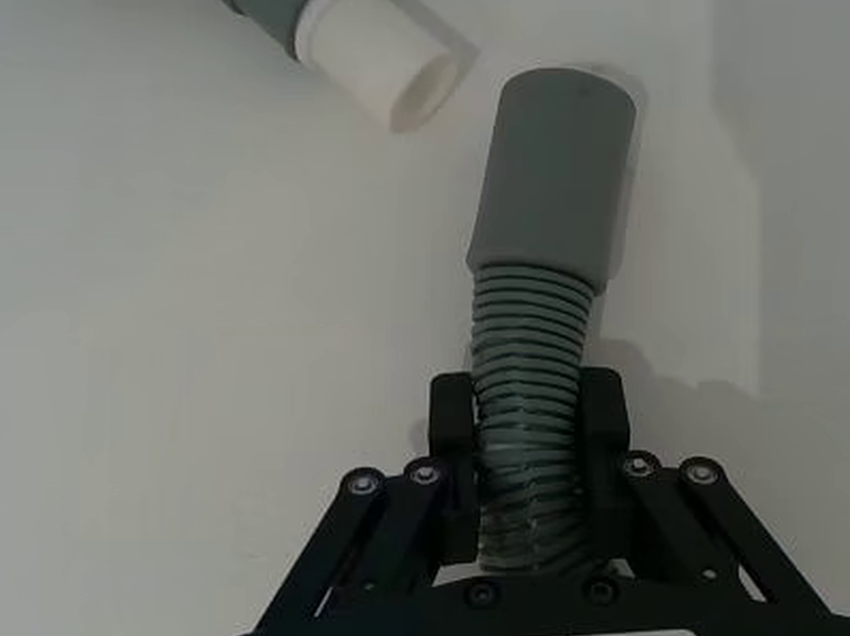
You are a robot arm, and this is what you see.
Operator: The length of the cuff is what? Reply in plain English.
Robot: Somewhere around 4.2 cm.
Operator: What does the cuff measure across? Reply in plain English.
Robot: Roughly 2.9 cm.
Operator: Let me know the depth of the cuff. Reply in plain English.
Robot: That's 16.8 cm.
